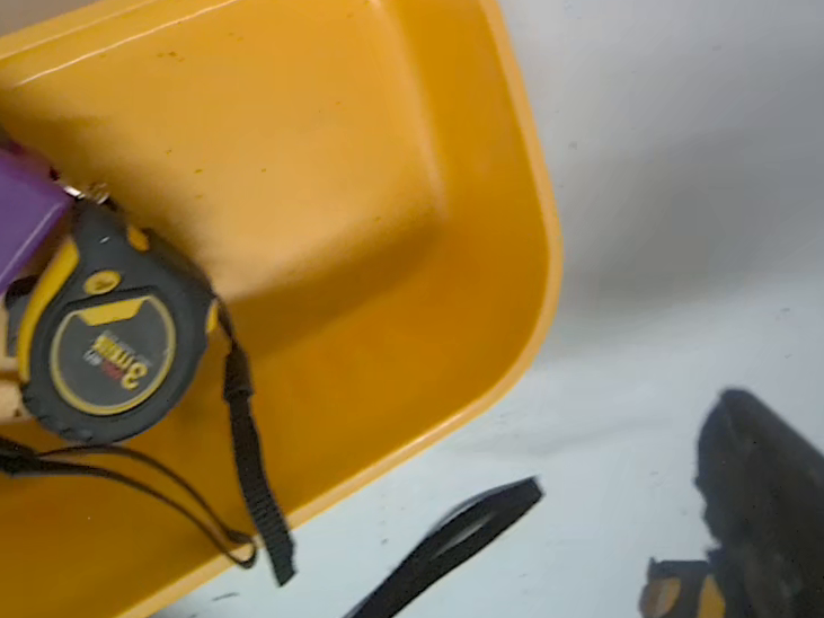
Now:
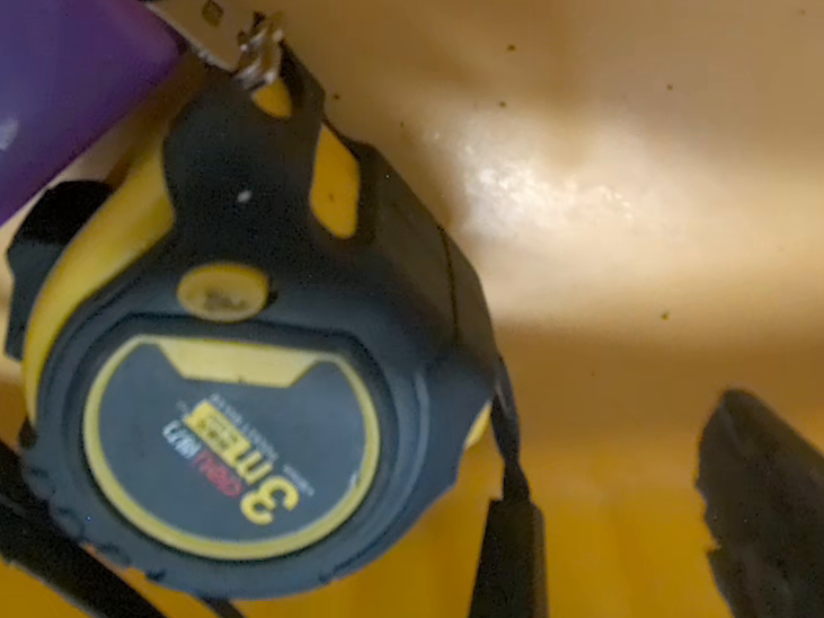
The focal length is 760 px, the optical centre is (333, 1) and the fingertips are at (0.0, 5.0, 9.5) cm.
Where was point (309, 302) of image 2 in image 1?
[135, 276]
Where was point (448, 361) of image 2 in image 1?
[193, 288]
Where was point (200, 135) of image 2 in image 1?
[85, 222]
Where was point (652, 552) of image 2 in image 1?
[307, 377]
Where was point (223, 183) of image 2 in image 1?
[97, 236]
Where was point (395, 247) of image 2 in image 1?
[165, 253]
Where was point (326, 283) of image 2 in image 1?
[140, 266]
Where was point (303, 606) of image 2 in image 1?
[157, 434]
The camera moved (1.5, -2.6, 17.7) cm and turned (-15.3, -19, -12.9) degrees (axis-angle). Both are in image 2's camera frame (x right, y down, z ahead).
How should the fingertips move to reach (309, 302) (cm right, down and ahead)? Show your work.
Same point in image 1: (135, 276)
Lens distortion: small, but non-square pixels can throw off triangulation
Estimated depth ≈ 9.2 cm
Right of the camera ≈ -0.3 cm
Down from the camera ≈ 3.4 cm
Offset = (right, down, depth) − fingertips = (-0.3, 3.4, 9.2) − (0.0, 5.0, 9.5) = (-0.3, -1.6, -0.3) cm
Is that point where the fingertips would close? maybe
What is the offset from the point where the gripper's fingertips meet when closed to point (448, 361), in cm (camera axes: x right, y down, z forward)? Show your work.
Same point in image 1: (193, 288)
Lens distortion: small
Corrected for the turn = (193, 288) rotated by (15.3, 19, 12.9) degrees = (413, 62)
Parallax in y = 62 − 361 = -299 px
Pixels from centre = 62 − 1 = 61 px
Depth = (focal length × move down − pixels from centre × move ahead) / parallax = (760 × (-2.6) − 61 × 17.7) / (-299) = (-1976 − 1079.7) / (-299) = -3055.7 / (-299) = 10.2 cm
Right of the camera ≈ 1.5 cm
Down from the camera ≈ 4.5 cm
Offset = (right, down, depth) − fingertips = (1.5, 4.5, 10.2) − (0.0, 5.0, 9.5) = (1.5, -0.5, 0.7) cm
Is that point where the fingertips would close? maybe
